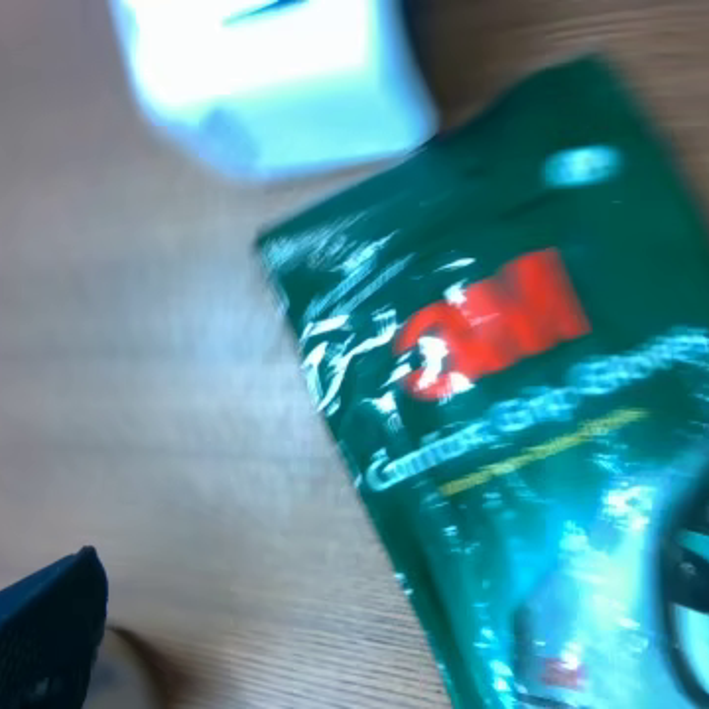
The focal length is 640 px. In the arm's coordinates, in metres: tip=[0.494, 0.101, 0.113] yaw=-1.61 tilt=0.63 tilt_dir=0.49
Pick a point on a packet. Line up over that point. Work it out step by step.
Packet: pixel (580, 453)
Spot straight below the gripper: (533, 504)
Error right in the image ≈ 0.014 m
Error up in the image ≈ 0.015 m
Image right, in the arm's axes = (cos(yaw), sin(yaw)) = (cos(-1.61), sin(-1.61)) = (-0.039, -0.999)
Image up, in the arm's axes = (-sin(yaw), cos(yaw)) = (0.999, -0.039)
Move = error right × image right + error up × image up = 0.014 × (-0.039, -0.999) + 0.015 × (0.999, -0.039) = (0.014, -0.015) m
Goal = tip + move = (0.494, 0.101) + (0.014, -0.015) = (0.508, 0.086) m
Length of the move = √(0.014² + (-0.015)²) = 0.021 m
Lined up before moving (within 0.02 m)? 0.021 ≥ 0.02, so no
